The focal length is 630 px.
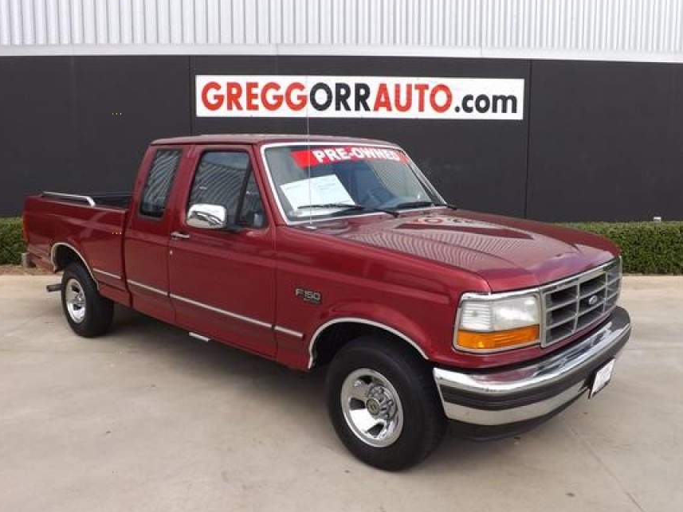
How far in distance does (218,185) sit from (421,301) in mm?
2005

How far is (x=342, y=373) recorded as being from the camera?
3.65m

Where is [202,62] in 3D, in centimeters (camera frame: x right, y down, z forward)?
(-212, -297, 978)

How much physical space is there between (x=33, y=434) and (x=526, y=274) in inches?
127

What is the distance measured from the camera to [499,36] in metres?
9.95

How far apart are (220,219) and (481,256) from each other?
1.69 meters

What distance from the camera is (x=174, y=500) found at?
3.32 m

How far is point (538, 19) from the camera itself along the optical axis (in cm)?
998

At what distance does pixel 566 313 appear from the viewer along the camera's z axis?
3.52 metres

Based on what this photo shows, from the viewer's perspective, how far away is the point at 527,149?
10.0 metres

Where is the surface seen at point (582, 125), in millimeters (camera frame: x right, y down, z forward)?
(3886, -2103, 10076)

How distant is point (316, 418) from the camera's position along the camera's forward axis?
171 inches

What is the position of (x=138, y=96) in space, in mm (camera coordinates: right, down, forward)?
(-3161, -2482, 9969)

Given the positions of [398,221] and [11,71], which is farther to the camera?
[11,71]

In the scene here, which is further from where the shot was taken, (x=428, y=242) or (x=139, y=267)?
(x=139, y=267)

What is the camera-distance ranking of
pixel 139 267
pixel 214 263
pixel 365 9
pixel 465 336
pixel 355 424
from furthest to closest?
pixel 365 9, pixel 139 267, pixel 214 263, pixel 355 424, pixel 465 336

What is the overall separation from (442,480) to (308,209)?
1.85 meters

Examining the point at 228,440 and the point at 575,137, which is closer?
the point at 228,440

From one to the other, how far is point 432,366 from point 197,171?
2438 mm

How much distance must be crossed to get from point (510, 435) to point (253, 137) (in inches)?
104

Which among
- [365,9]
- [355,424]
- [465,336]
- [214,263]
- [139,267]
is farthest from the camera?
[365,9]

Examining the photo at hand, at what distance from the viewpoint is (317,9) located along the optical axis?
9.81 meters

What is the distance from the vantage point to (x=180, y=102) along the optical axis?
391 inches
